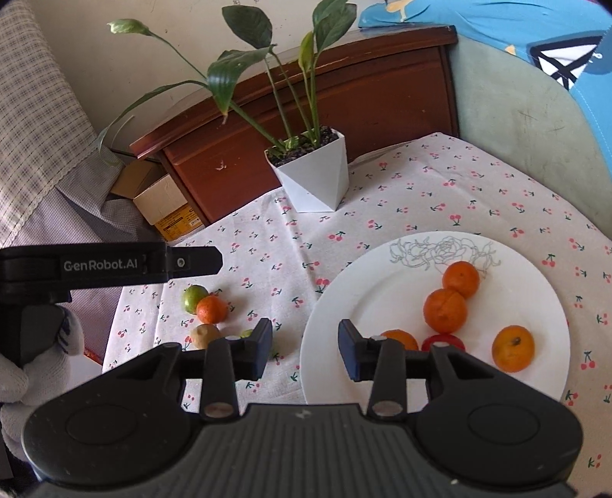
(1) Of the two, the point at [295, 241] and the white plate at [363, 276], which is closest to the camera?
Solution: white plate at [363, 276]
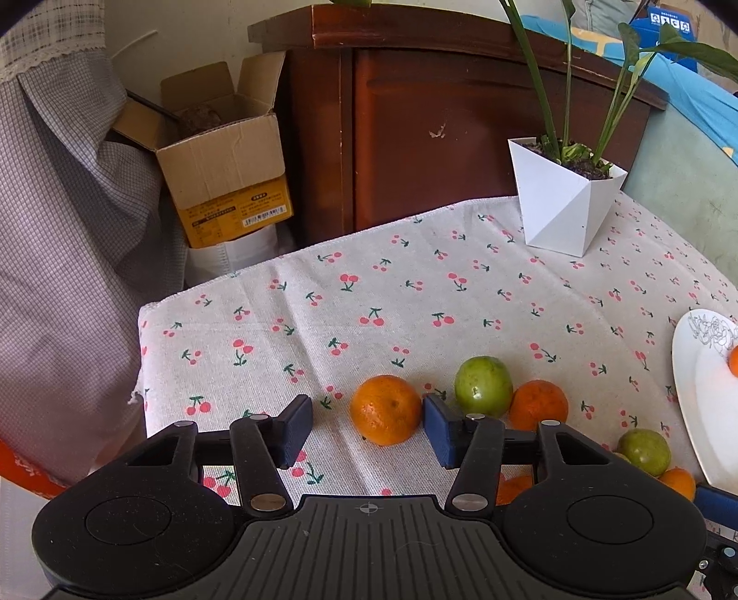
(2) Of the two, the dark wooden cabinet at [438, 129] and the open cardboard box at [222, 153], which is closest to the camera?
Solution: dark wooden cabinet
